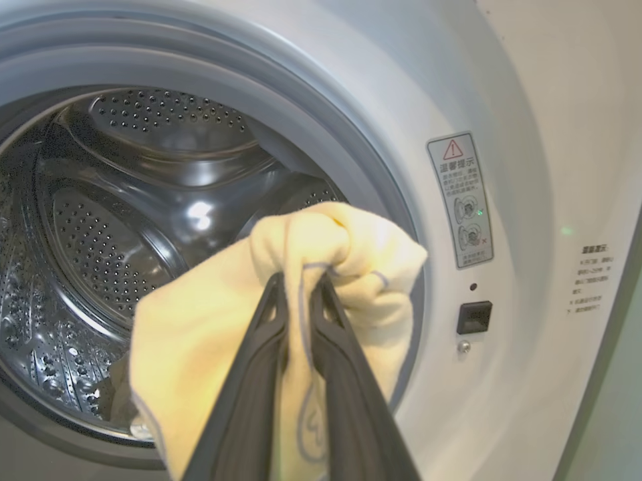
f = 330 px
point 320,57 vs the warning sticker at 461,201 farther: warning sticker at 461,201
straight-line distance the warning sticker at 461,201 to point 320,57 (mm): 108
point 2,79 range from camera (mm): 125
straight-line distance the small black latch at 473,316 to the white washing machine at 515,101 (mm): 131
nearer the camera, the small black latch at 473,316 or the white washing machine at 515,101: white washing machine
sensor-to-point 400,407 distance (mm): 235
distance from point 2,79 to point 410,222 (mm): 206
